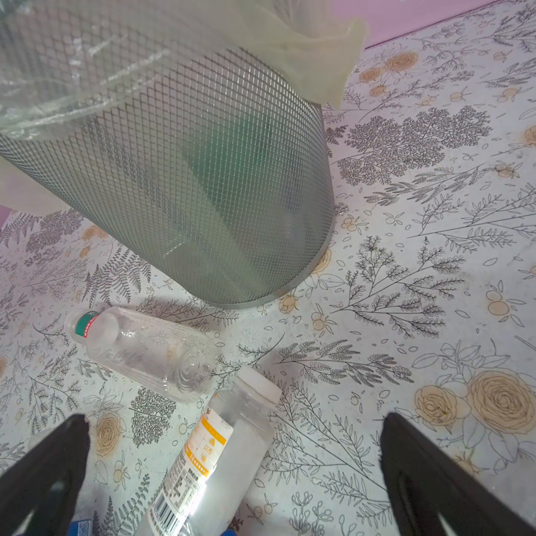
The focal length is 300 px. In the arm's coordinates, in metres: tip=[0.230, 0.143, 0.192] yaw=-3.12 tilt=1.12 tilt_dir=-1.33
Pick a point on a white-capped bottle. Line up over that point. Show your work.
White-capped bottle: pixel (214, 467)
Spot straight below the gripper: (332, 468)
Offset right in the picture ≈ -0.076 m
Offset up in the picture ≈ -0.001 m
Picture right, in the arm's axes = (cos(yaw), sin(yaw)) = (cos(-3.12), sin(-3.12)) = (-1.000, -0.022)
Picture up, in the arm's axes = (-sin(yaw), cos(yaw)) = (0.022, -1.000)
Move = offset right * picture right + offset up * picture up = -0.076 * (-1.000, -0.022) + (-0.001) * (0.022, -1.000) = (0.076, 0.003) m
Target = tip + move = (0.230, 0.143) + (0.076, 0.003) = (0.306, 0.146) m
Length of the move = sqrt(0.076^2 + 0.003^2) = 0.076 m
Lined up to begin with (within 0.02 m)? 0.076 >= 0.02, so no
